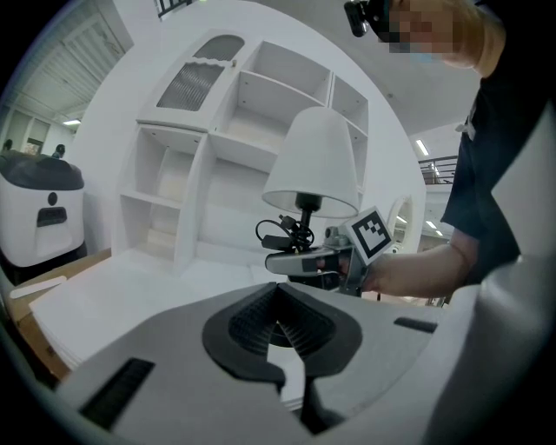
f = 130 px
Between the spot at column 277, row 129 and the lamp shade at column 313, row 165, what's the distance?

0.649 m

distance from the spot at column 301, row 202 to the spot at column 371, row 284?

0.181 m

How far away from the viewer does the spot at column 335, row 178 sit?

0.155 m

I want to know how far the lamp shade at column 313, row 165 is from the camera.

0.158 m

what's the real distance the spot at column 301, row 237 to the spot at column 387, row 168

1.325 m

Between the spot at column 387, row 168 and the spot at column 301, row 237, which is nearer the lens?

The spot at column 301, row 237

How far are the spot at column 335, row 178 and the spot at column 265, row 122 from each other?

0.683 m

In this picture, how far from the camera is the spot at column 265, row 122?

0.612 m

